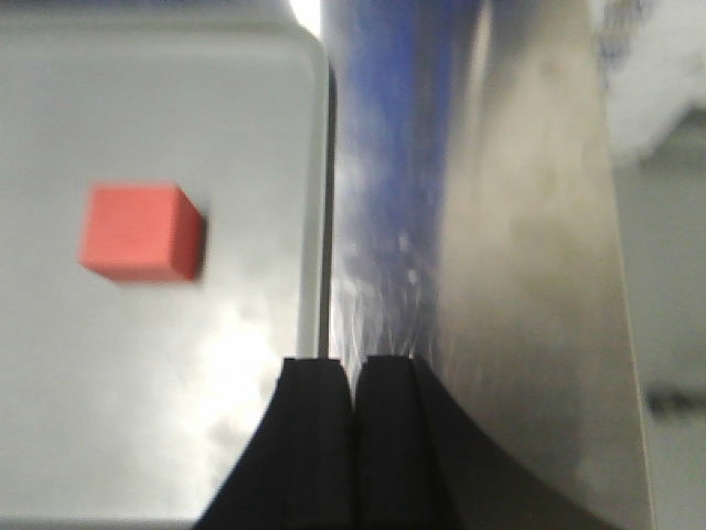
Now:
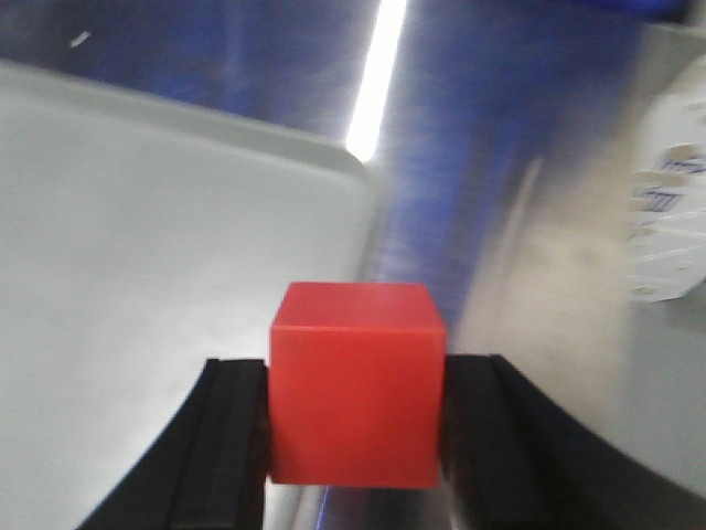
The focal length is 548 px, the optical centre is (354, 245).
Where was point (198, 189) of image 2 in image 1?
[129, 91]
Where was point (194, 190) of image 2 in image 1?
[126, 93]
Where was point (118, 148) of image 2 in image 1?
[41, 72]
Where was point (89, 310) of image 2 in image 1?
[54, 229]
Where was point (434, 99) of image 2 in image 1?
out of view
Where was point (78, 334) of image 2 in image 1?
[49, 252]
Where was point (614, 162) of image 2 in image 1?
out of view
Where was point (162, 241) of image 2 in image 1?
[108, 148]
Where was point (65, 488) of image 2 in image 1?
[75, 391]
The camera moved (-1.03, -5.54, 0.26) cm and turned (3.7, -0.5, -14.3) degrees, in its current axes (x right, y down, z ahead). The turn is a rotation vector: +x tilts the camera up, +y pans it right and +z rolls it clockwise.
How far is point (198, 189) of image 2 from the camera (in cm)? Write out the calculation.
Match in image 1: (129, 91)
Lens distortion: small
With the camera's turn undone = (129, 91) rotated by (-3.7, 0.5, 14.3) degrees = (178, 80)
Parallax in y = 80 - 189 = -109 px
Pixels from centre = 80 - 245 = -165 px
Depth = (focal length × move down - pixels from centre × move ahead) / parallax = (548 × (-5.54) - (-165) × 0.26) / (-109) = (-3035.92 - (-42.9)) / (-109) = -2993.02 / (-109) = 27.5 cm
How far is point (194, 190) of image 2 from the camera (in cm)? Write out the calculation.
Match in image 1: (126, 93)
Lens distortion: small
With the camera's turn undone = (126, 93) rotated by (-3.7, 0.5, 14.3) degrees = (175, 81)
Parallax in y = 81 - 190 = -109 px
Pixels from centre = 81 - 245 = -164 px
Depth = (focal length × move down - pixels from centre × move ahead) / parallax = (548 × (-5.54) - (-164) × 0.26) / (-109) = (-3035.92 - (-42.64)) / (-109) = -2993.28 / (-109) = 27.5 cm
